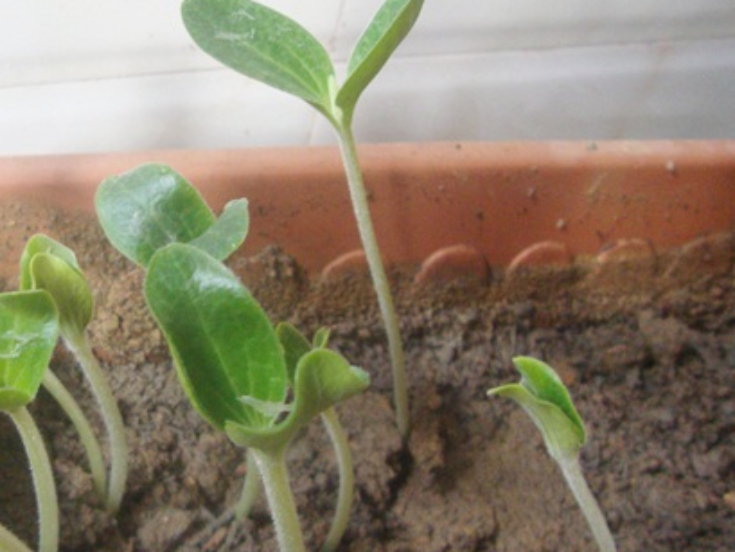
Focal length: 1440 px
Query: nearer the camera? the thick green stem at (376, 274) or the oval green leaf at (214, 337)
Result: The oval green leaf
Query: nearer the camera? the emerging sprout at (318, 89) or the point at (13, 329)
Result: The point at (13, 329)
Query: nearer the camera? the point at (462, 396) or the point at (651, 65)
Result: The point at (462, 396)
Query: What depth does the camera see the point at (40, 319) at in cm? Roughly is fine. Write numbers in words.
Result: Twenty-seven centimetres
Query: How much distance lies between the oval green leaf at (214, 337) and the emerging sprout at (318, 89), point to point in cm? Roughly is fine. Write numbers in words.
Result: Seven centimetres
